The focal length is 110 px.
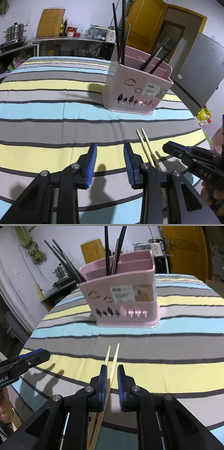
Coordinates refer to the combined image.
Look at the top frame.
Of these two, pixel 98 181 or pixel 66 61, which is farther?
pixel 66 61

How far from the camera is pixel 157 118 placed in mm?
278

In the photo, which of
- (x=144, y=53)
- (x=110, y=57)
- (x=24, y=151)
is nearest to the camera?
(x=24, y=151)

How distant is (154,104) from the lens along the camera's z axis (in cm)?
26.1

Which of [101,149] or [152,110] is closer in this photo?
[101,149]

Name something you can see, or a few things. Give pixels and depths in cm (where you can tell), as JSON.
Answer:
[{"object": "pink utensil holder", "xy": [136, 86], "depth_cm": 21.2}, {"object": "striped tablecloth", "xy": [42, 106], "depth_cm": 19.0}, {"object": "yellow door", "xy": [145, 29]}, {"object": "steel counter", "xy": [59, 39], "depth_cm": 80.8}, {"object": "grey fridge", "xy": [202, 72]}]

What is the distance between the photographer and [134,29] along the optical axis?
4.124ft

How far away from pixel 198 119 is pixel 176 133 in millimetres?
1217

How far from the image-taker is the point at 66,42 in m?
1.137

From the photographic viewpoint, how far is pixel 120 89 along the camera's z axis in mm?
214

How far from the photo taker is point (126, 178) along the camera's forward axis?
0.473 ft

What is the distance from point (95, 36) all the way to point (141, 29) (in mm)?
764

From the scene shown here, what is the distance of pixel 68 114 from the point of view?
0.656 ft

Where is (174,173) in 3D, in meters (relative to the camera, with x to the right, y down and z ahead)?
(0.050, 0.048, 0.062)

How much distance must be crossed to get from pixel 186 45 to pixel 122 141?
3158 millimetres

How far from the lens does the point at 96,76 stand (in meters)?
0.339

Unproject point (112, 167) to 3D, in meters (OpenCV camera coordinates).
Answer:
(0.001, 0.088, 0.153)

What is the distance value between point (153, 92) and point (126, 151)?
172 millimetres
